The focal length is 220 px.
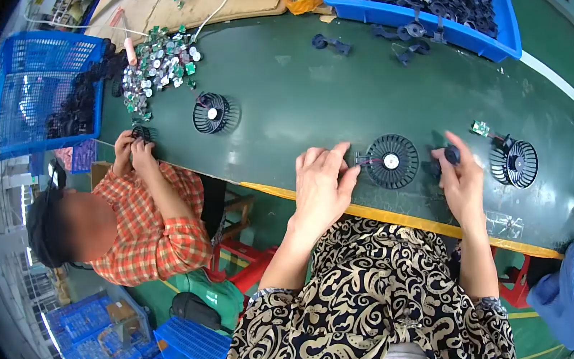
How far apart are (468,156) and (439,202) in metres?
0.110

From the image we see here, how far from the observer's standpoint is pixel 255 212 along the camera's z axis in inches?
49.83

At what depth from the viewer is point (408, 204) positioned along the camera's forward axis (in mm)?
340

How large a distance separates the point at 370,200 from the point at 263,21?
434mm

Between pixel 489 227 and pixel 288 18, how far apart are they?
22.73 inches

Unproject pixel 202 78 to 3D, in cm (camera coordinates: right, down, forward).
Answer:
(-20.5, -24.0, 46.3)

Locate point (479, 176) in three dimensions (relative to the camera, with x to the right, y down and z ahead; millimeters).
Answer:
(275, -6, 230)

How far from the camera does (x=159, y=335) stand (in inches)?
47.47

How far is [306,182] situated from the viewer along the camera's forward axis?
310mm

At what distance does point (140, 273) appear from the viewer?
0.430 metres

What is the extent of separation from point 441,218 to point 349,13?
0.408 meters

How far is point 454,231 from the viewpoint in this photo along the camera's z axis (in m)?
0.313

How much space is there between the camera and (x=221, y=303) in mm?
764

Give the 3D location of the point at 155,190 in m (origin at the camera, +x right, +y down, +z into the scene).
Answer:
(-0.342, 0.026, 0.500)

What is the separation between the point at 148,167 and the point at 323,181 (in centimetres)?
45.9

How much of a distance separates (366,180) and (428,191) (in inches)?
4.50

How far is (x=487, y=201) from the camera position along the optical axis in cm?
28.2

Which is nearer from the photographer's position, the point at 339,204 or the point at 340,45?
the point at 339,204

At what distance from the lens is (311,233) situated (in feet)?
1.005
